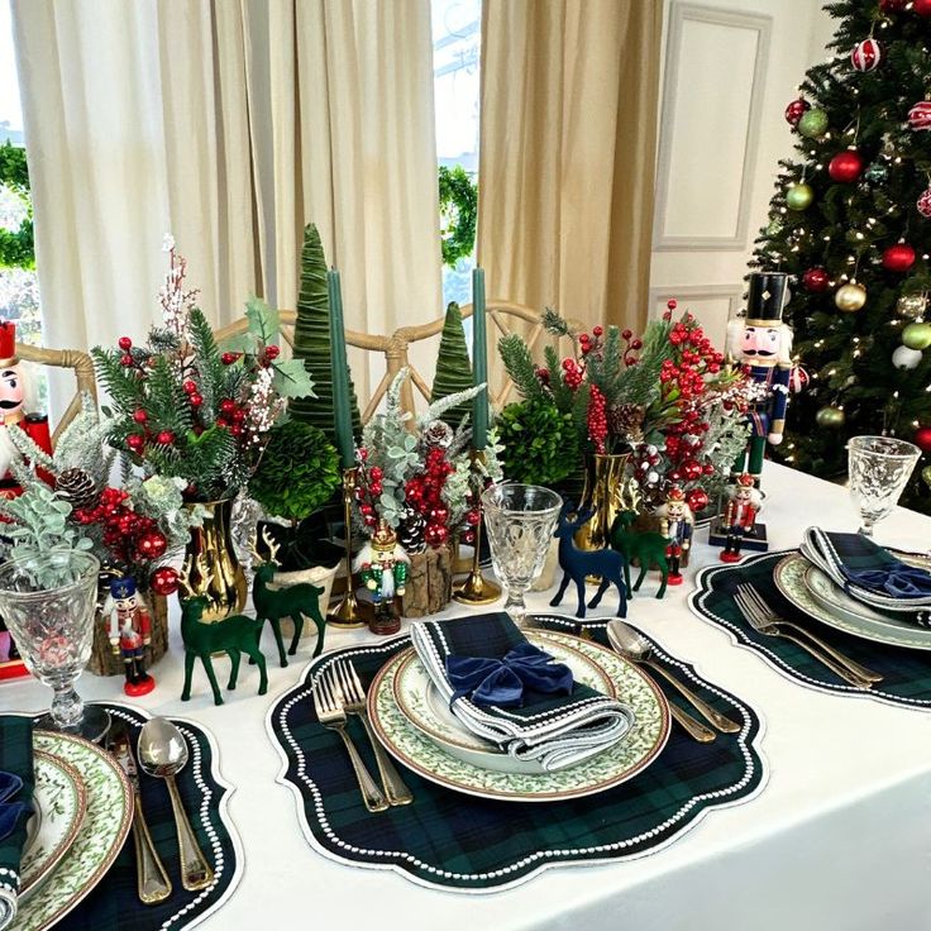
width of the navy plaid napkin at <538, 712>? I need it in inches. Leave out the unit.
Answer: 3.7
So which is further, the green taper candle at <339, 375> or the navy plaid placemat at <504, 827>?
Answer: green taper candle
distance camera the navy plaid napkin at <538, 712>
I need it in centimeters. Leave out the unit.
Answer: 110.1
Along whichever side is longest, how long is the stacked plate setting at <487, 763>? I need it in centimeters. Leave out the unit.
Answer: 26.5
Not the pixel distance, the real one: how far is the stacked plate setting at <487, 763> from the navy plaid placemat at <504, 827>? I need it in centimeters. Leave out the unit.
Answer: 6.0
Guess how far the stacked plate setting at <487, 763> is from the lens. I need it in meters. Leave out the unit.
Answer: 1.092
